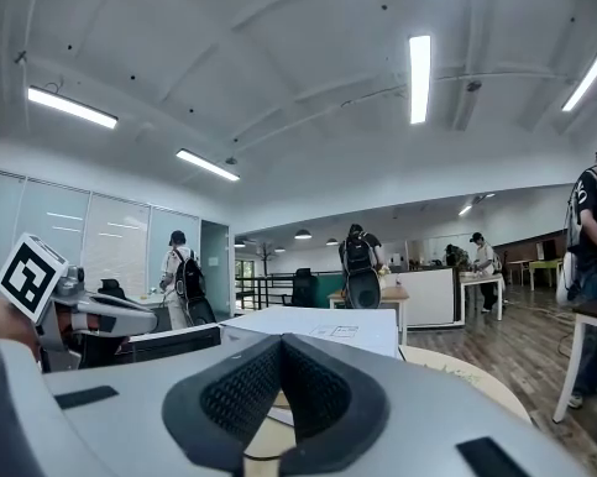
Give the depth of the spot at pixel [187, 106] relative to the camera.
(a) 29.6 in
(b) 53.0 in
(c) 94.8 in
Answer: c
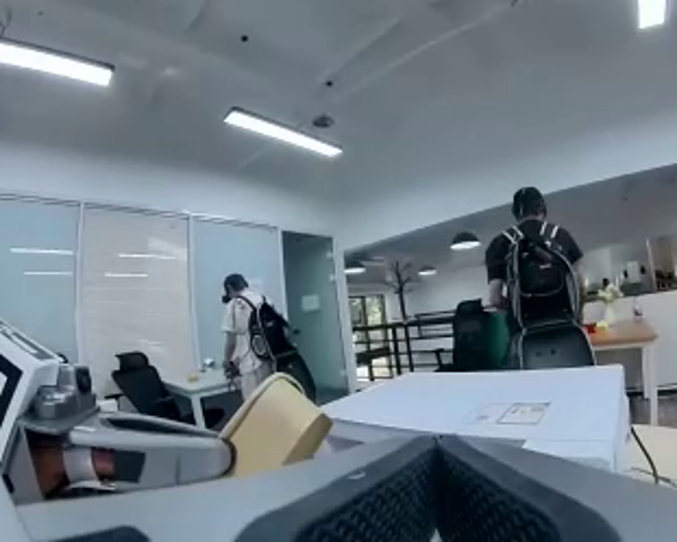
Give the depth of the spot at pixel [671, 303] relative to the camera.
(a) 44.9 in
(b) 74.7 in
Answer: b
